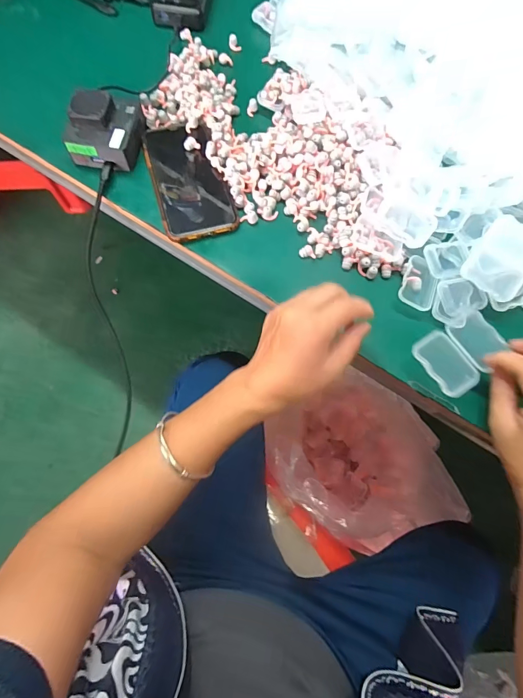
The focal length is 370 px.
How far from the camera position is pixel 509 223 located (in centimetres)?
38.0

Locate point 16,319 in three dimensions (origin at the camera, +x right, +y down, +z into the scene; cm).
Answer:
(-71.8, -8.8, 108.6)

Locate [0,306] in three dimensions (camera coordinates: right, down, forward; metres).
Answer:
(-0.771, -0.128, 1.095)

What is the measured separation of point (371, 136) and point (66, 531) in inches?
18.84

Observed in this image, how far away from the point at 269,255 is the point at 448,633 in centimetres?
47.5

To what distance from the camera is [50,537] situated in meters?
0.27

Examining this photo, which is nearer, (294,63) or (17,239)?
(294,63)

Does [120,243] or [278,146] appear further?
[120,243]

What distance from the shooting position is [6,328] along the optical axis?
1080mm

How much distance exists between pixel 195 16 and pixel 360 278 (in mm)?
428

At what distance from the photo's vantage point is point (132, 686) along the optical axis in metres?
0.24

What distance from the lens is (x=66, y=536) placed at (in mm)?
273

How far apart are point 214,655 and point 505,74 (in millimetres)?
675

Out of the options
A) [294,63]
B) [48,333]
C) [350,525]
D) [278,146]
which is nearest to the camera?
[278,146]

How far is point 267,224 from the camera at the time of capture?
412 millimetres

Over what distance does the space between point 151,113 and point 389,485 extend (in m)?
0.79

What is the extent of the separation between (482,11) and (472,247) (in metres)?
0.35

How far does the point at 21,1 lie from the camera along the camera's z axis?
0.50m

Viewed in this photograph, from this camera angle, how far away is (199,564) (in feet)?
1.35

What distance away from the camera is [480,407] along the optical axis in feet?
1.11

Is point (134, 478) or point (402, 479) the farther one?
point (402, 479)

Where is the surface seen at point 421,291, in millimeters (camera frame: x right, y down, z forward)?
(168, -61, 387)

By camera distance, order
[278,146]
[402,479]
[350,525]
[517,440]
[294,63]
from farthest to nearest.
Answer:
[402,479] → [350,525] → [294,63] → [278,146] → [517,440]
